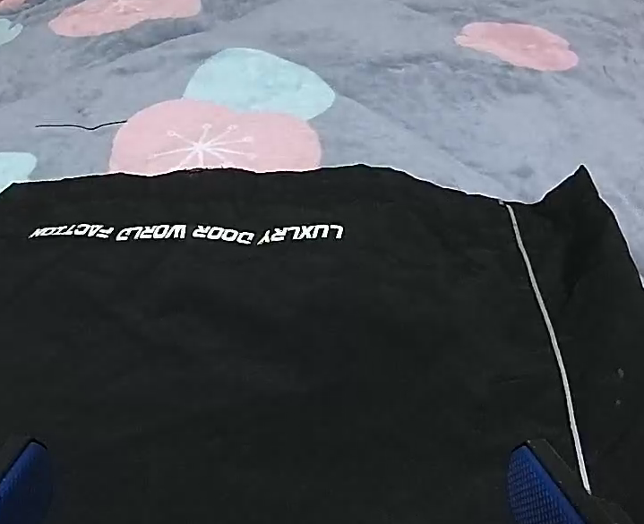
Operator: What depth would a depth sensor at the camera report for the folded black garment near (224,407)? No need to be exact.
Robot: about 22 centimetres
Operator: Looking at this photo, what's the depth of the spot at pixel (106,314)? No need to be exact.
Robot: about 24 centimetres
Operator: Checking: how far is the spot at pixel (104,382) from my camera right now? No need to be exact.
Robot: about 23 centimetres
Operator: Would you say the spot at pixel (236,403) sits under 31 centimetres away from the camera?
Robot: yes
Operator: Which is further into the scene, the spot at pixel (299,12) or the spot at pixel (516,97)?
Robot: the spot at pixel (299,12)
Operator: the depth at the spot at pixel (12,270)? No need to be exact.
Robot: about 26 centimetres
